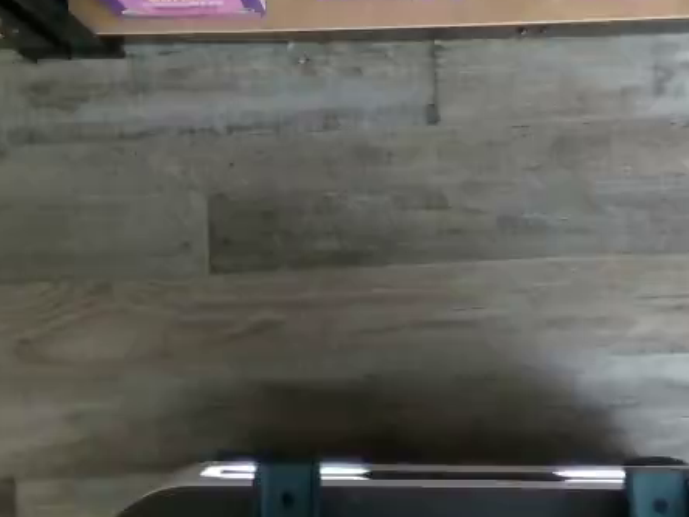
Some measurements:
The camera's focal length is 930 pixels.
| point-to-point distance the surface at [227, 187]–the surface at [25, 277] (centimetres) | 22 |
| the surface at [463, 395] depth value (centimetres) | 94 |
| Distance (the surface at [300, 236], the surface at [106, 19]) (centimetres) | 28 |
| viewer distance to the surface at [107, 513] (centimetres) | 95 |
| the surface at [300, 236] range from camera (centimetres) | 95 |
